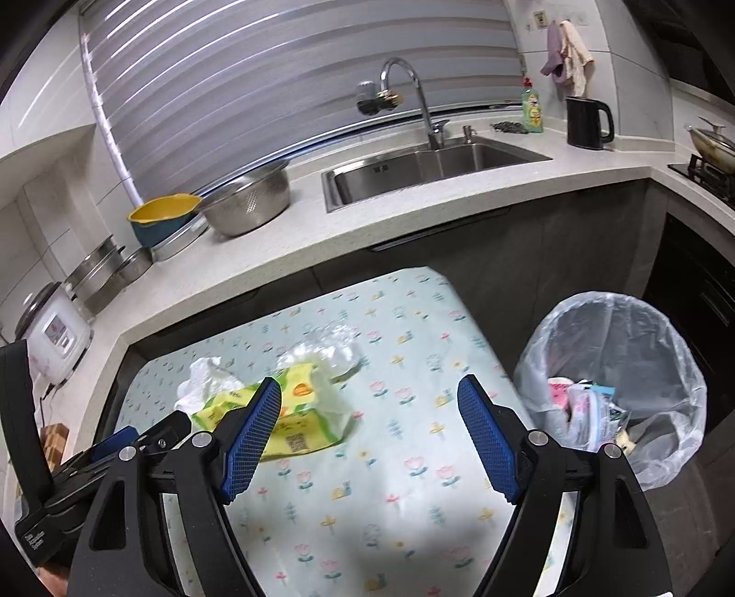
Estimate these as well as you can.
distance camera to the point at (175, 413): 15 cm.
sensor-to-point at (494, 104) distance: 86 cm.
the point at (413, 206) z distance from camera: 48 cm.
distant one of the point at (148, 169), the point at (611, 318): The point at (148, 169).
